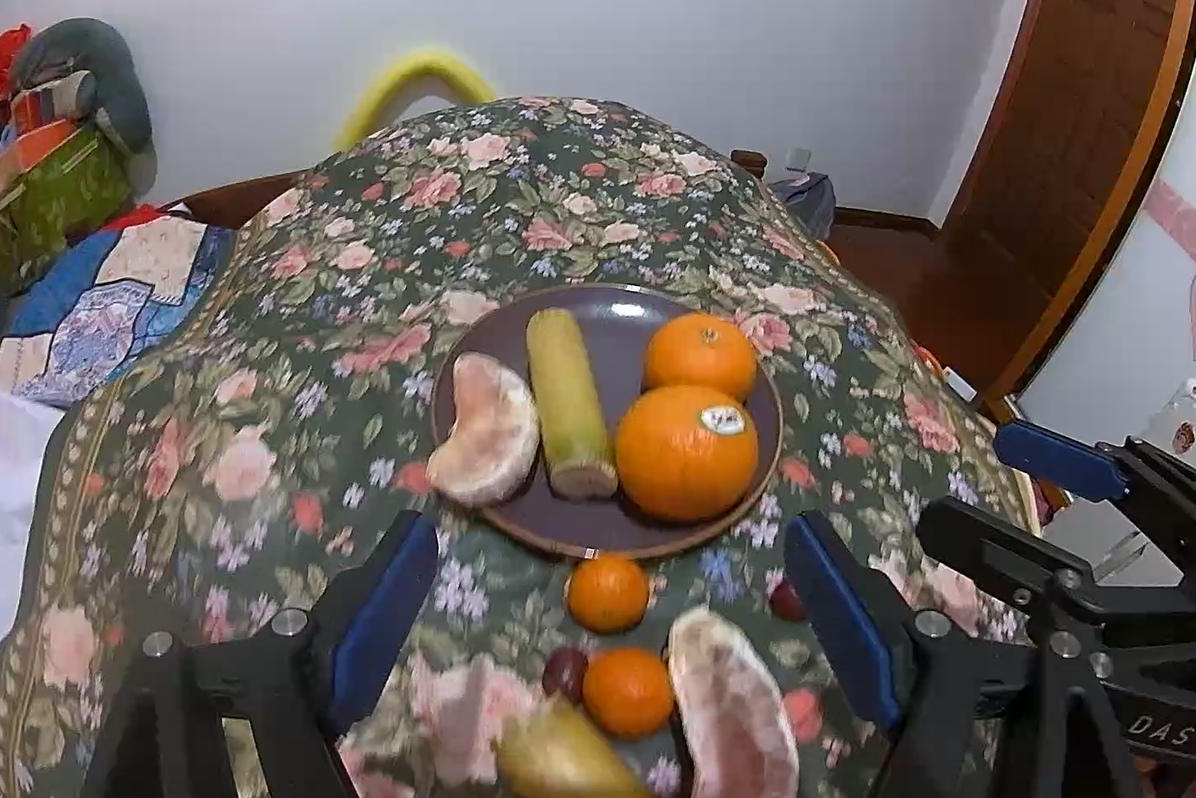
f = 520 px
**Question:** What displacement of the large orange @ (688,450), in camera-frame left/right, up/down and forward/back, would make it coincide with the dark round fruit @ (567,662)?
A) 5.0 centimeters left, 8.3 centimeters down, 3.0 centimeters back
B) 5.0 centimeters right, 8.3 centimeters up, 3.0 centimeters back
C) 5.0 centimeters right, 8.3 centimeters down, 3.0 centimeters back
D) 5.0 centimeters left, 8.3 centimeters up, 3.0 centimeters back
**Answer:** A

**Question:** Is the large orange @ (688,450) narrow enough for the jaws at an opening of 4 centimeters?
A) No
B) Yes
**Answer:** A

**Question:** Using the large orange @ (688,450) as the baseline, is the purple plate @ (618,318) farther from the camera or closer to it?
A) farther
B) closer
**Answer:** A

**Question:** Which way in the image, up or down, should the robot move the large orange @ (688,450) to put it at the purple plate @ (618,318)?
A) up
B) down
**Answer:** A

